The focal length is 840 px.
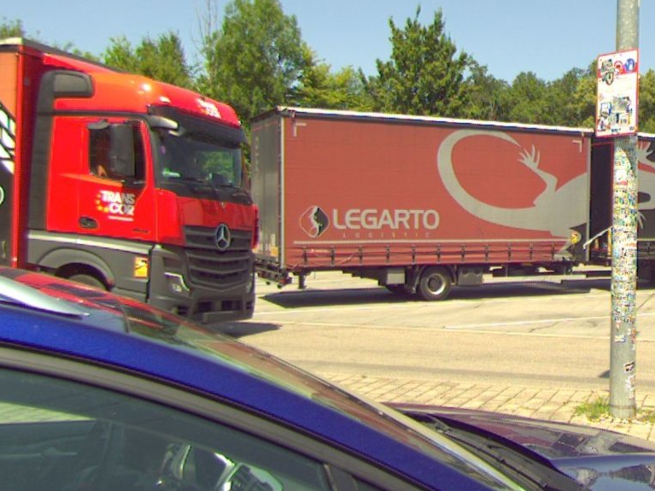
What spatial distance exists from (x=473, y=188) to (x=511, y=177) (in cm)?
101

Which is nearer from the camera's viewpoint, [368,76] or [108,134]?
[108,134]

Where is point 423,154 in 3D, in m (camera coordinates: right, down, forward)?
(2.17, -1.98, 18.86)

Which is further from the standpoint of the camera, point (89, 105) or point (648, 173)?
point (648, 173)

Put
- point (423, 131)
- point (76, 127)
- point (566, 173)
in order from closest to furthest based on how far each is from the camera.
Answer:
point (76, 127) < point (423, 131) < point (566, 173)

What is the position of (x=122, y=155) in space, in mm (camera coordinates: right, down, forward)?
(-3161, -1372, 14554)

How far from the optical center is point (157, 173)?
12.7 m

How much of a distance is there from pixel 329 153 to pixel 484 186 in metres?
3.81

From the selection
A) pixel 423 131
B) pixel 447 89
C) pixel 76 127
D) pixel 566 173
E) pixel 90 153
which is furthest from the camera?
pixel 447 89

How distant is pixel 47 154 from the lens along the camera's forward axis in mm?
12681

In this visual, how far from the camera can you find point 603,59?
626 centimetres

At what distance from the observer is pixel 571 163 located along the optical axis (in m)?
20.0

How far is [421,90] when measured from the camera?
4438cm

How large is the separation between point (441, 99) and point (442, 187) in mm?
26410

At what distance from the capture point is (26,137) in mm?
12814

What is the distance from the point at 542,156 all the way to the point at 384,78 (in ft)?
88.4

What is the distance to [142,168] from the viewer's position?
46.0ft

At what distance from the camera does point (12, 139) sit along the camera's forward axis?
12801 millimetres

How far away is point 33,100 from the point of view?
12.8m

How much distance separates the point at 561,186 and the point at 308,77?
2526cm

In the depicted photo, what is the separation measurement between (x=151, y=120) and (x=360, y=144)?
647cm

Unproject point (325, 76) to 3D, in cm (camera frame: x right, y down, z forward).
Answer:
(9, -842, 4465)

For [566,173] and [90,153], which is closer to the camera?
[90,153]
